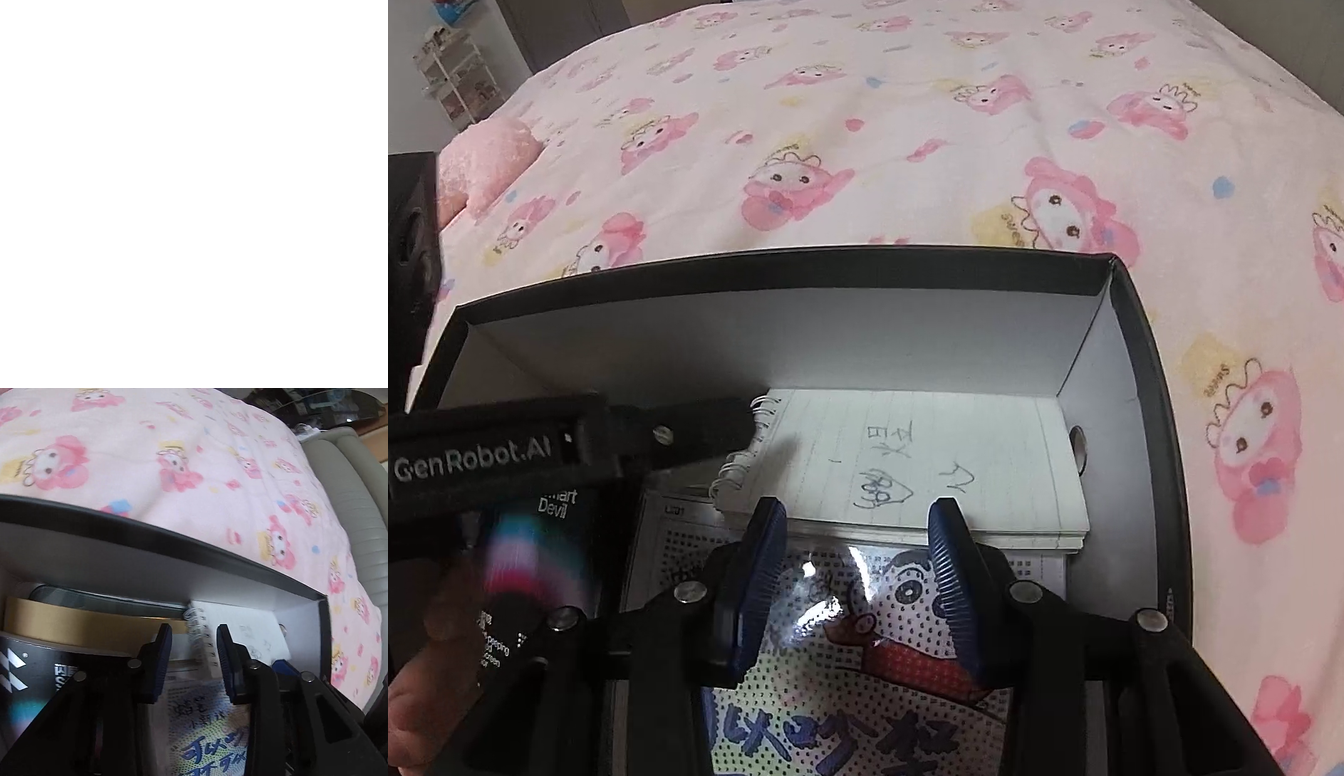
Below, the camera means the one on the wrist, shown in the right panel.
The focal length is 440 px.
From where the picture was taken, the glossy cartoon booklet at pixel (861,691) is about 117 millimeters away.
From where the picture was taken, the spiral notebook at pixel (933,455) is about 152 millimeters away.
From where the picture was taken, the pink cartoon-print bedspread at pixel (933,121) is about 286 millimeters away.
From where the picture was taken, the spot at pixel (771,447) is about 161 millimeters away.
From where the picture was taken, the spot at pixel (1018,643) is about 68 millimeters away.
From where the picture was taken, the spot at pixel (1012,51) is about 359 millimeters away.
